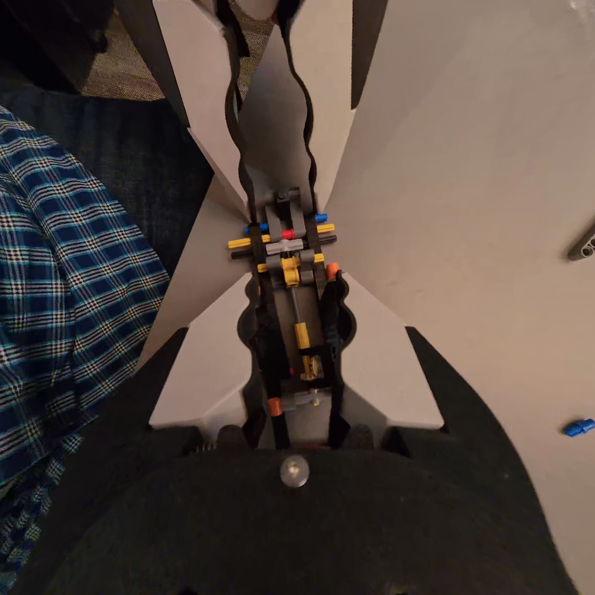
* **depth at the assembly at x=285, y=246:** 15.9 centimeters
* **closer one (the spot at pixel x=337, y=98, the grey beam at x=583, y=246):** The spot at pixel x=337, y=98
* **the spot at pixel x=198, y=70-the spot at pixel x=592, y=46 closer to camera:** The spot at pixel x=198, y=70
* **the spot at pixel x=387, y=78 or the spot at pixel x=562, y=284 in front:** The spot at pixel x=562, y=284
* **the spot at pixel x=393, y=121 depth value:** 18.3 centimeters
